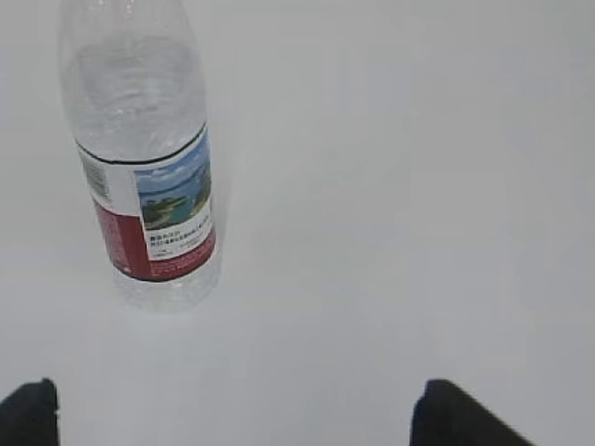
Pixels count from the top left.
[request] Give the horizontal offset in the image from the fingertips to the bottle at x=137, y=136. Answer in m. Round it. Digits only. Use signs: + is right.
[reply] -0.04
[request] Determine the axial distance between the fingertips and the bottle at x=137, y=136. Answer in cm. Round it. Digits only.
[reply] 19
